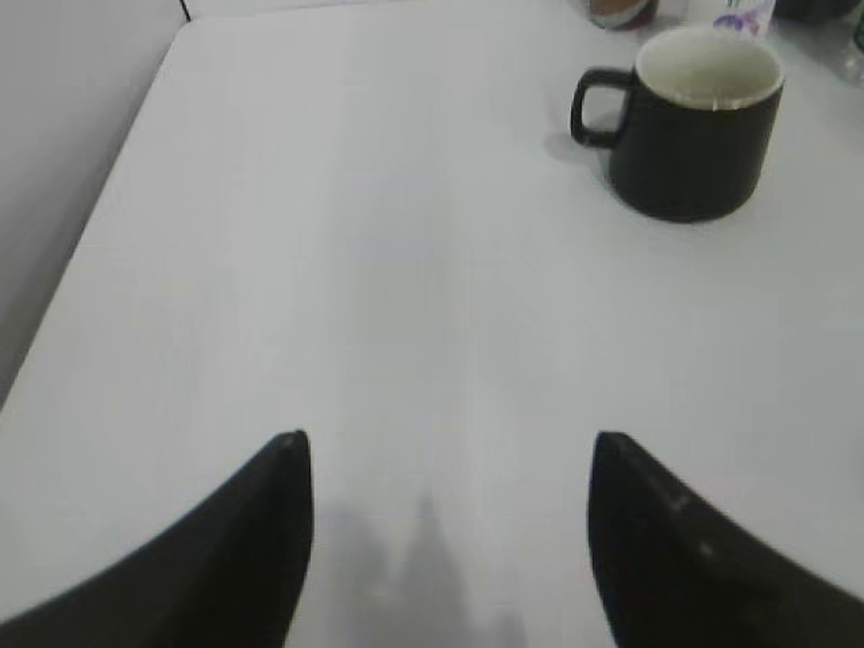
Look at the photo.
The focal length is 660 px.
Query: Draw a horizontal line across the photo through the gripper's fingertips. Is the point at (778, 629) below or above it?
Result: below
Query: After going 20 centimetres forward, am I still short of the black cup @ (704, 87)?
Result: yes
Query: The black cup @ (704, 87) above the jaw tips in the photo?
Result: yes
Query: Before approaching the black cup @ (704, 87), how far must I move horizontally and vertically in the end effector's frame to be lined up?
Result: right: 160 millimetres, up: 52 millimetres
